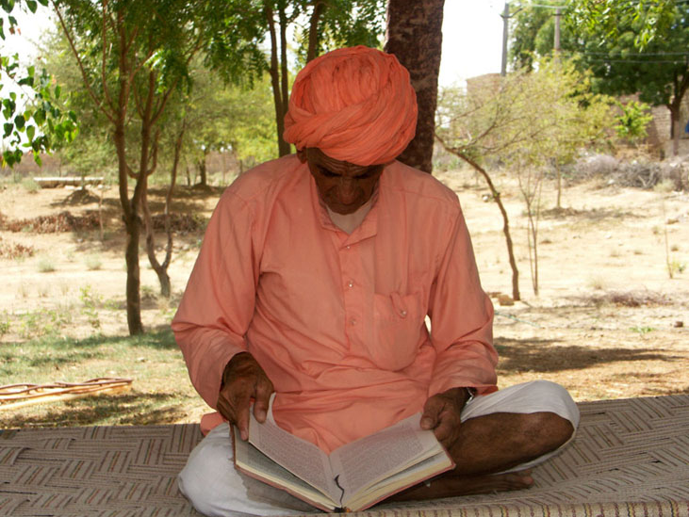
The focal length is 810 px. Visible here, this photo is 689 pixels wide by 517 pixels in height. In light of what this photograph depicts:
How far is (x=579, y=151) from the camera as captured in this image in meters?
27.4

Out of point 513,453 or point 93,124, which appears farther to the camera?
point 93,124

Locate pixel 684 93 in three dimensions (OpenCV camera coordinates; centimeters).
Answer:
(1326, -643, 3166)

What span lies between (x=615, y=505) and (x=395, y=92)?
1172 mm

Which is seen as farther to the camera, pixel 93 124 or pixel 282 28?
pixel 93 124

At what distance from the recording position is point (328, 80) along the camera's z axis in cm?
217

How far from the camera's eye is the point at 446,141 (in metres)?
15.5

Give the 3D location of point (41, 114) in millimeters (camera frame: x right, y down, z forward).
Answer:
(-1744, -831, 4621)

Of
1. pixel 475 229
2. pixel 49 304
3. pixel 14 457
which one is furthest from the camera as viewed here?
pixel 475 229

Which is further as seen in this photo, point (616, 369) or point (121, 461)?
point (616, 369)

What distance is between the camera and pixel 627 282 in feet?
48.4

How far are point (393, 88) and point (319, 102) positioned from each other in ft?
0.67

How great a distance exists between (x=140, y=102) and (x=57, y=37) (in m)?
7.53

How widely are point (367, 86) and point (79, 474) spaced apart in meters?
1.47

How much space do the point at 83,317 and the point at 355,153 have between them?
439 inches

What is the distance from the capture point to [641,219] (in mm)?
20773

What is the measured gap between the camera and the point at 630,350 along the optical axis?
7991mm

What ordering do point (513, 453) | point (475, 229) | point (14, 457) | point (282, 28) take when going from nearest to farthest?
point (513, 453), point (14, 457), point (282, 28), point (475, 229)

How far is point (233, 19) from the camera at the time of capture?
6.55 m

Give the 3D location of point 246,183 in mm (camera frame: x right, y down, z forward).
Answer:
(-281, -216, 2306)

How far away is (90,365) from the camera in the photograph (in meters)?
7.63

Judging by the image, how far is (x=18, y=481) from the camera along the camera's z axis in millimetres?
2368

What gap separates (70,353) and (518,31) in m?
35.8
